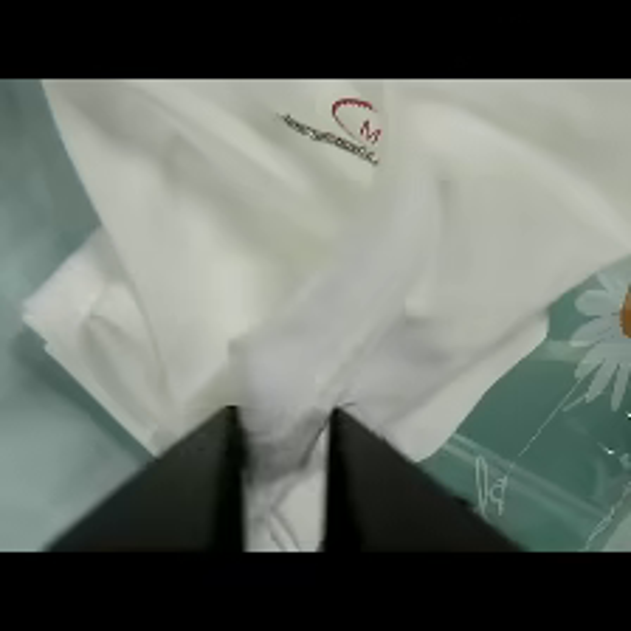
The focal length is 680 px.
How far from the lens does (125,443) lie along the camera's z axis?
8.26 inches

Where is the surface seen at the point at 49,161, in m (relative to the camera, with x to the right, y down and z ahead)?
(-0.064, -0.043, 0.177)

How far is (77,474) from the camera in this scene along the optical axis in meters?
0.20

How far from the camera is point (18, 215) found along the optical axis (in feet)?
0.58

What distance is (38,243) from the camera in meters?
0.18

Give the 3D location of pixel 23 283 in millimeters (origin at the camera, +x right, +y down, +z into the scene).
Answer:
(-73, -12, 182)

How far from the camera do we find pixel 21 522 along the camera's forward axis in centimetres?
19.8

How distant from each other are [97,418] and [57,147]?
0.08 meters

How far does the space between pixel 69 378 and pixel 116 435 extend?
0.03 m

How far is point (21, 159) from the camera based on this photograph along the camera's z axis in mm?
174

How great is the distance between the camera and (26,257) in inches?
7.10

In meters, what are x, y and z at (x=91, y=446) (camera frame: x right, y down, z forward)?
(-0.061, 0.036, 0.204)

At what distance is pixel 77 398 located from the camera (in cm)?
19.8

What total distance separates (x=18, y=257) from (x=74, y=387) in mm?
41

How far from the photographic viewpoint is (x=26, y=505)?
0.648 ft
